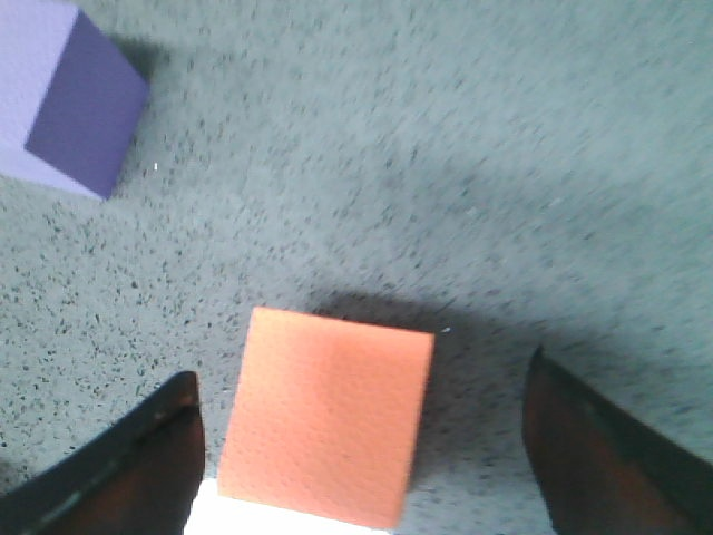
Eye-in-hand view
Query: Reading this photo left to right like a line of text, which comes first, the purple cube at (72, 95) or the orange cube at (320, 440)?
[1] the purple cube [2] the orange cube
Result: [1]
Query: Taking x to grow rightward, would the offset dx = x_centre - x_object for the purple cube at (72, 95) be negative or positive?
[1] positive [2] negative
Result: [1]
